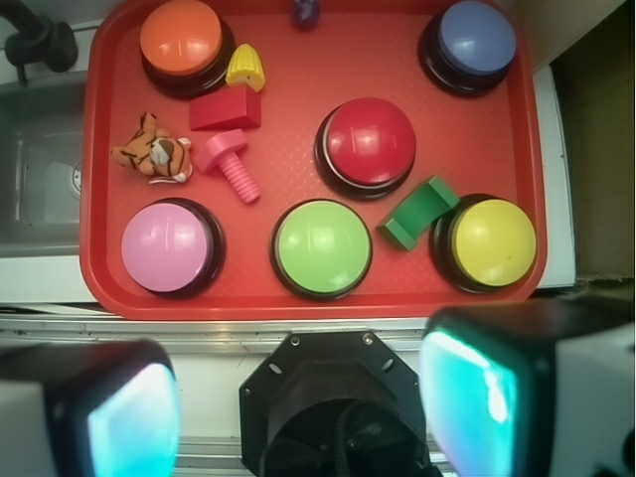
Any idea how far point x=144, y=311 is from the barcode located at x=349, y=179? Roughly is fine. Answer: not in frame
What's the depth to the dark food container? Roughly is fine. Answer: no dark food container in this image
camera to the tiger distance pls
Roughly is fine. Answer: around 259 millimetres
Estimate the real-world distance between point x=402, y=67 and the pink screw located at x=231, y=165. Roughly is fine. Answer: around 185 millimetres
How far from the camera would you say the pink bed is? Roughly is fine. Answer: no pink bed in view
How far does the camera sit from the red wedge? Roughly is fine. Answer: around 277 millimetres
